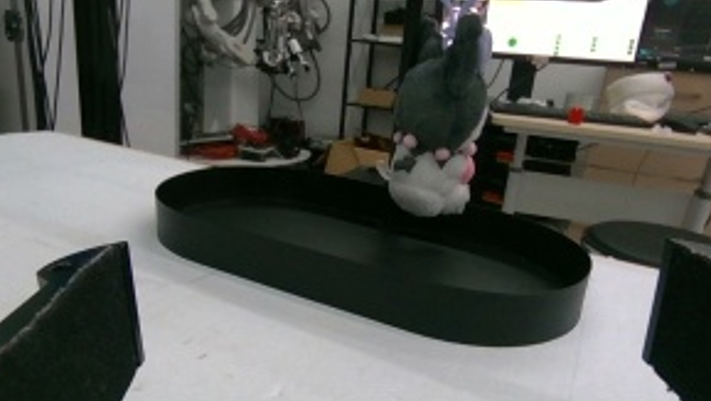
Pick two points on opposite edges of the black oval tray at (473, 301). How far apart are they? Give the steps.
Actual size ≈ 25.7 cm
Edge pixels: (155, 204), (582, 301)
Size in pixels = √((582 - 155)² + (301 - 204)²) = 438 px
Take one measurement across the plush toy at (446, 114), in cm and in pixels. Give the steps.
Actual size ≈ 5.7 cm
Edge pixels: (397, 105), (484, 122)
Size in pixels = √((484 - 397)² + (122 - 105)²) = 89 px
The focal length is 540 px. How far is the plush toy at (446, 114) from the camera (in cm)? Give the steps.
Distance from the camera = focal length × actual size / size in pixels = 540 × 5.7 / 89 = 34.6 cm
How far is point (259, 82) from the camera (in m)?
3.403
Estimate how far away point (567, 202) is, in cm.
179.6
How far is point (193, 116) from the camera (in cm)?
326.2
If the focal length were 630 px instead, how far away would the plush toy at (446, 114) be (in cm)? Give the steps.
Distance from the camera = focal length × actual size / size in pixels = 630 × 5.7 / 89 = 40.3 cm
